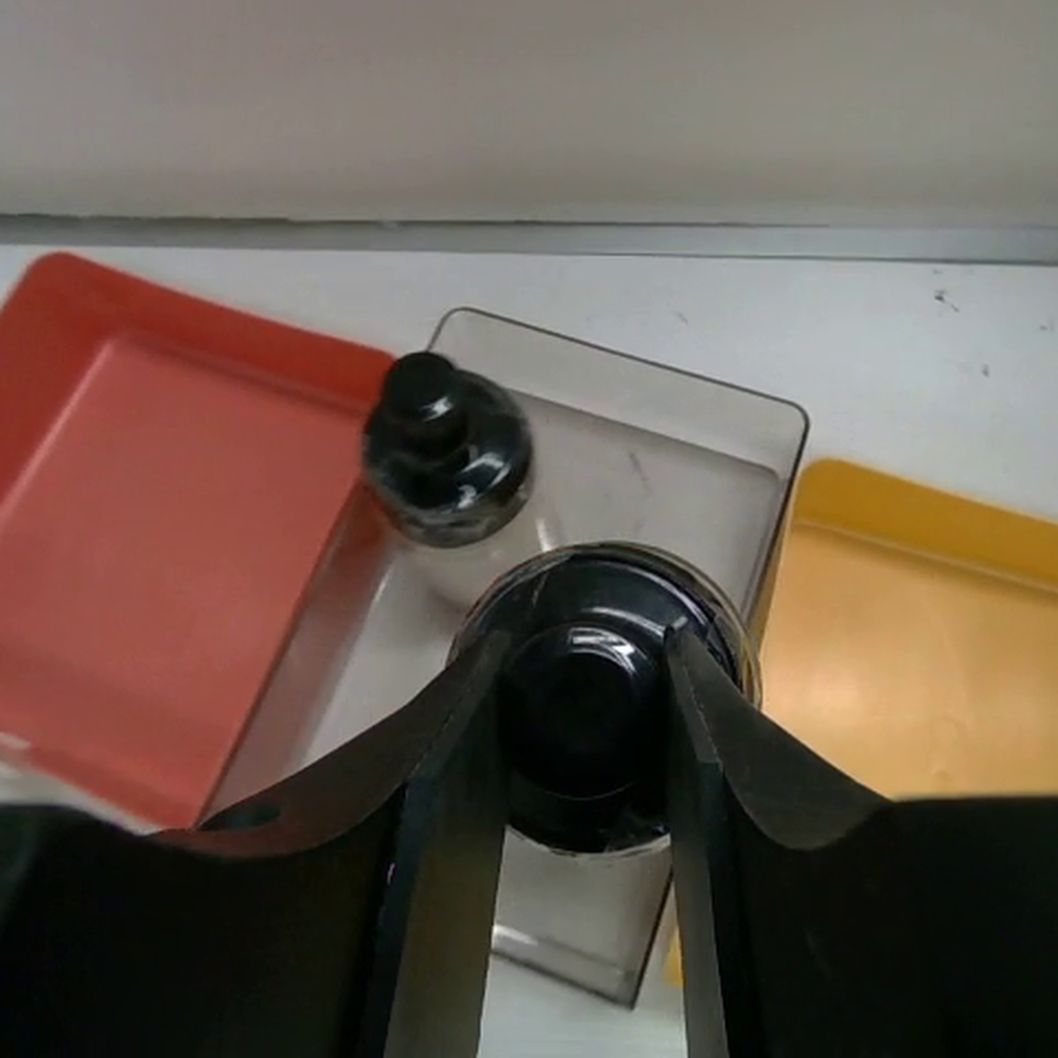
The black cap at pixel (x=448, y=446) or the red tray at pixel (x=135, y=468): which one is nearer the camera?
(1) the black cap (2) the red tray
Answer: (1) the black cap
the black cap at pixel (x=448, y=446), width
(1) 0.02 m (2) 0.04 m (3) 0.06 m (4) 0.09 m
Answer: (3) 0.06 m
